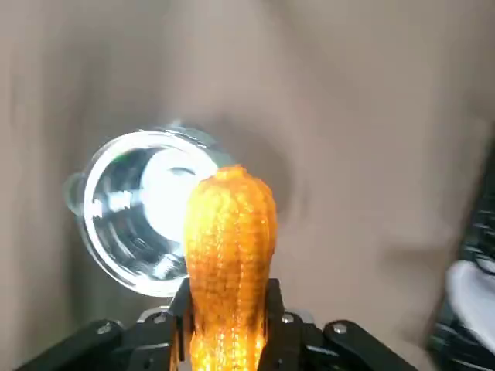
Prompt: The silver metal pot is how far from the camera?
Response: 0.479m.

